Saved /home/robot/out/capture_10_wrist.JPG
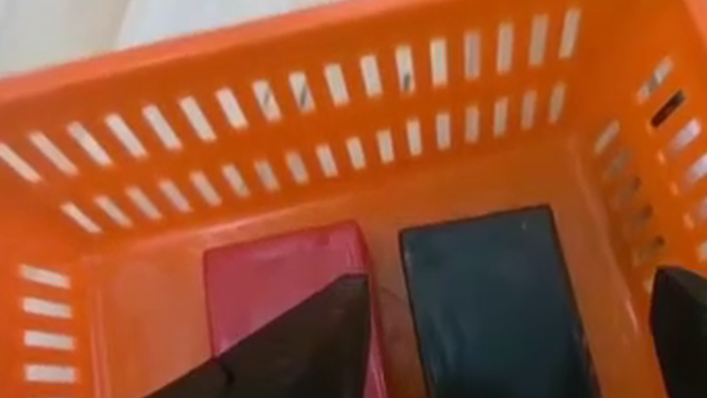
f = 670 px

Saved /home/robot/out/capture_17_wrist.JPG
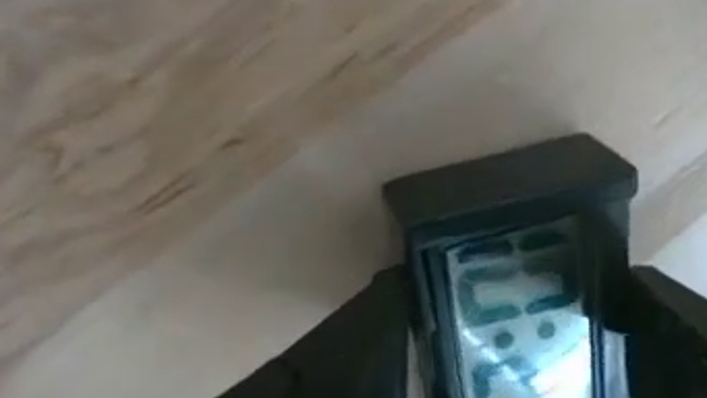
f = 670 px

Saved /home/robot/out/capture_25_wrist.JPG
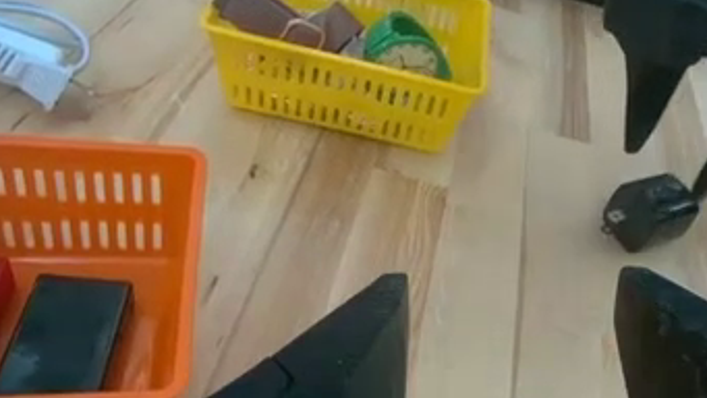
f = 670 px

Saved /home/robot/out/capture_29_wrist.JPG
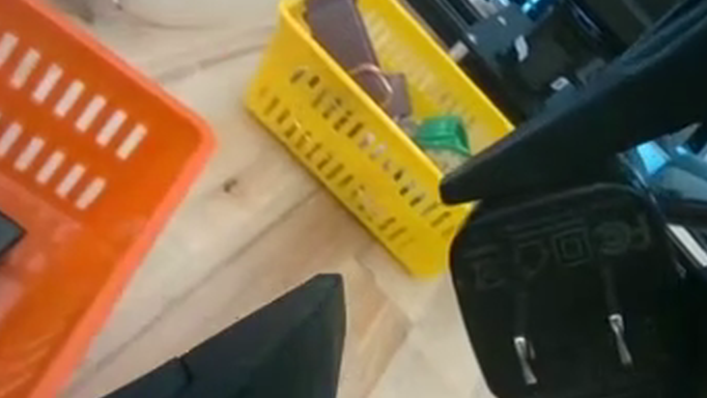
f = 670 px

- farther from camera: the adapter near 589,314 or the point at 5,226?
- That's the point at 5,226.
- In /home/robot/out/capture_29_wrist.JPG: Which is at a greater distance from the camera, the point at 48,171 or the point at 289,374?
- The point at 48,171 is more distant.
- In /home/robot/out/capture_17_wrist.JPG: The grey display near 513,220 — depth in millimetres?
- Estimated at 81 mm.
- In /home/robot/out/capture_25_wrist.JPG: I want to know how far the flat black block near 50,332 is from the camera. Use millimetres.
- It's about 263 mm away.
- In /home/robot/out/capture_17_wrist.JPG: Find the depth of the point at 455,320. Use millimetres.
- Looks like 87 mm.
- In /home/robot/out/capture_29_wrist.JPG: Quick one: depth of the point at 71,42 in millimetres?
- Approximately 207 mm.
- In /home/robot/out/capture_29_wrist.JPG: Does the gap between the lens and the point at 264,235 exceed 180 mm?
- Yes
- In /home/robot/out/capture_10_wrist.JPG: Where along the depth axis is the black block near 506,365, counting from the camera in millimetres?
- That's 133 mm.
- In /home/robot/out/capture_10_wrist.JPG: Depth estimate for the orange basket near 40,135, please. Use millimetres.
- Approximately 135 mm.
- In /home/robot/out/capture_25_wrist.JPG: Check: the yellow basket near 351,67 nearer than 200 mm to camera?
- No
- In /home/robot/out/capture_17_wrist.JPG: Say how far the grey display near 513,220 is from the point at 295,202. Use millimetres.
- That's roughly 29 mm.
